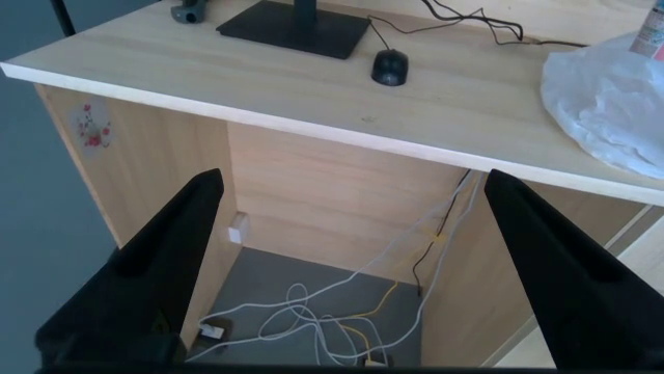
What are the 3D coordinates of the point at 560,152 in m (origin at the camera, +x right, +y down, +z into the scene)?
(0.258, -0.052, 0.387)

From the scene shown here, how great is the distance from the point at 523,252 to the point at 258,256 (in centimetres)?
123.9

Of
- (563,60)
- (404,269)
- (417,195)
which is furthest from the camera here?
(404,269)

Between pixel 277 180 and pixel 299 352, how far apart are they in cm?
54.4

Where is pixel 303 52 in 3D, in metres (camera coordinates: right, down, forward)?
(-0.046, -0.219, 0.514)

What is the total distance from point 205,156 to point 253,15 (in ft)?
1.276

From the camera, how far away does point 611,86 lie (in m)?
0.376

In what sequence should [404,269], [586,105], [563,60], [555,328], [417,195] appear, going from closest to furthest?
[555,328] → [586,105] → [563,60] → [417,195] → [404,269]

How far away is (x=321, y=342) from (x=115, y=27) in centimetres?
97.6

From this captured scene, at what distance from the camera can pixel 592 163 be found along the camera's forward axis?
1.236 feet

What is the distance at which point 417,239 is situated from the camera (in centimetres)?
108.8

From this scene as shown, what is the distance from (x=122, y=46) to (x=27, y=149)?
1280mm

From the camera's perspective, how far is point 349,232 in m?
1.130

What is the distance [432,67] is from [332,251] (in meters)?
0.814

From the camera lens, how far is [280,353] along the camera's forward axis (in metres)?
1.072

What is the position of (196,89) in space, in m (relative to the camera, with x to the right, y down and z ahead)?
(-0.163, -0.128, 0.402)

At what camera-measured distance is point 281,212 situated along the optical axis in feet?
3.687

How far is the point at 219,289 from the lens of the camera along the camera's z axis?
1.181 metres

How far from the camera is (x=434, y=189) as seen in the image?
0.946m

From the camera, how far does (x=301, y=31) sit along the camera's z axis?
1.807 feet

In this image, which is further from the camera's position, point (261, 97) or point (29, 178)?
point (29, 178)

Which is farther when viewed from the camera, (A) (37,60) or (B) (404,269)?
(B) (404,269)

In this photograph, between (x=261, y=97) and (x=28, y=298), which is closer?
(x=261, y=97)
